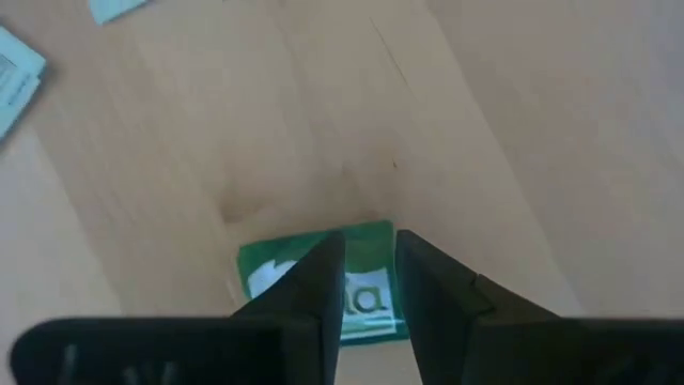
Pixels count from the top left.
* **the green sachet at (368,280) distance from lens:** 4.5 in
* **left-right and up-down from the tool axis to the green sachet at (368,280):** left 0.0 in / down 0.5 in
